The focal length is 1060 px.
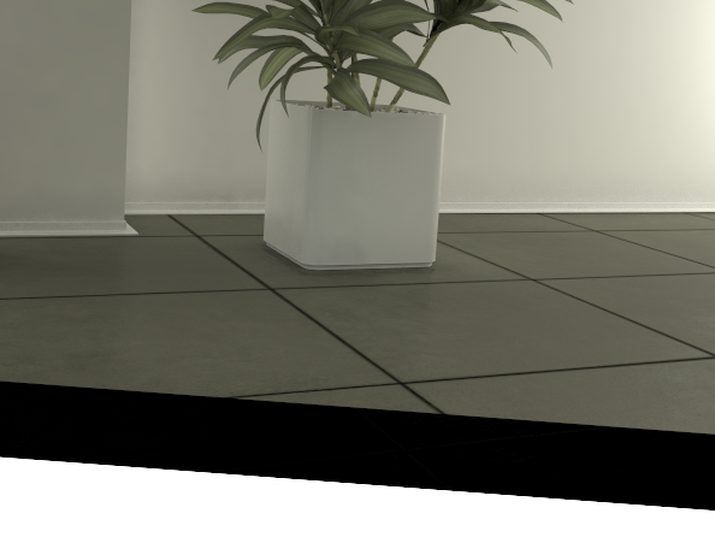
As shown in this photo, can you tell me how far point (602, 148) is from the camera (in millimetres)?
3510

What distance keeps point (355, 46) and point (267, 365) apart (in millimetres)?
798

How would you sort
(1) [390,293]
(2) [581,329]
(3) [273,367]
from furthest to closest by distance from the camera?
1. (1) [390,293]
2. (2) [581,329]
3. (3) [273,367]

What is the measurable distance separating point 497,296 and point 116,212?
100 cm

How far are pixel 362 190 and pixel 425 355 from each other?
0.69m

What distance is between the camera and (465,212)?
10.9 ft

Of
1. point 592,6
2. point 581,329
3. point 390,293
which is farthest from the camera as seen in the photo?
point 592,6

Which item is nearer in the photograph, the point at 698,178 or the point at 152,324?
the point at 152,324

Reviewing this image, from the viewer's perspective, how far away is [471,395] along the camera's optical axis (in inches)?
61.2

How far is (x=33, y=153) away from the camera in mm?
2529

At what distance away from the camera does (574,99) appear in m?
3.43

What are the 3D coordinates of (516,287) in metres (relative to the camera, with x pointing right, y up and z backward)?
(0.35, -0.04, -2.30)

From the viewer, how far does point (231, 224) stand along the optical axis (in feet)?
9.40

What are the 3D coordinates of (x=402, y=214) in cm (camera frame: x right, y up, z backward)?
(10, 12, -240)

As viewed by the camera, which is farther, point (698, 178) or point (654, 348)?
point (698, 178)

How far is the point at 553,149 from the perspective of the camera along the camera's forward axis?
11.3ft

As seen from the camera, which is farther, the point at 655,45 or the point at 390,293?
the point at 655,45

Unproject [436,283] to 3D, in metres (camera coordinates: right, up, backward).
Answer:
(0.17, -0.03, -2.29)

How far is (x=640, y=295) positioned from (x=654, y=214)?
136cm

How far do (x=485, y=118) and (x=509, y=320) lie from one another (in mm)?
1435

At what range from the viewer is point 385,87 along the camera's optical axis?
316cm

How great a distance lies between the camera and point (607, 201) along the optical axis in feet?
11.7

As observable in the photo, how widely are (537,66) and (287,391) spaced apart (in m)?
2.11
